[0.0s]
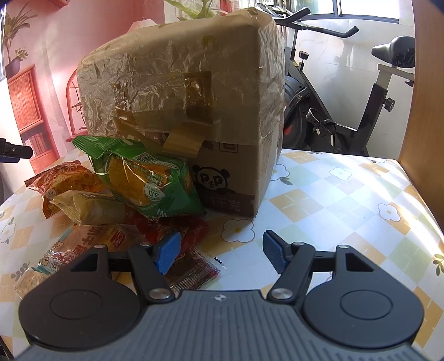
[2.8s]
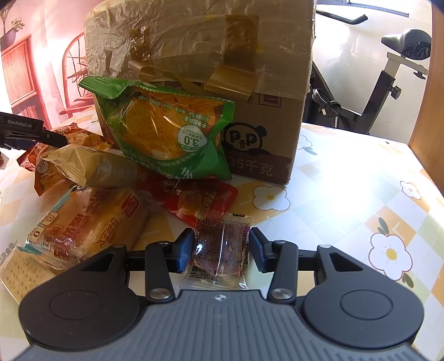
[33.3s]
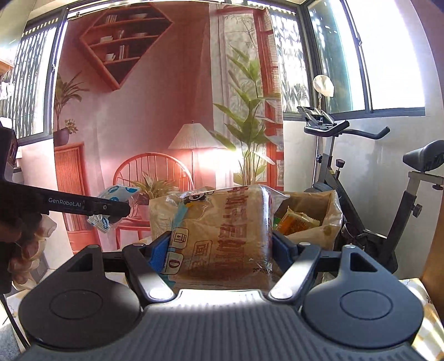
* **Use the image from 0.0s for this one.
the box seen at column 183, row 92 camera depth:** 8 inches
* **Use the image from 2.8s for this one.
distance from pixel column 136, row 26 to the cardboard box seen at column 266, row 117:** 7 inches
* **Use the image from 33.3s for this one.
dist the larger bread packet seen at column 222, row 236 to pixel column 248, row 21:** 51 inches
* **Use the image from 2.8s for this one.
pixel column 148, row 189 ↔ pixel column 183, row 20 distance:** 7 inches
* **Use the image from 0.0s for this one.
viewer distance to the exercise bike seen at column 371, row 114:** 26 inches
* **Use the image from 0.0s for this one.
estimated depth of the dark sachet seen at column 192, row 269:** 8 inches
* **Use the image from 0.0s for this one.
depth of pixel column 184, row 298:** 2 inches
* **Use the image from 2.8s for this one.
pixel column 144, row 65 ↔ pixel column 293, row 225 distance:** 9 inches
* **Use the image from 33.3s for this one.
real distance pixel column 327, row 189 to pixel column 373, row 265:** 48 inches
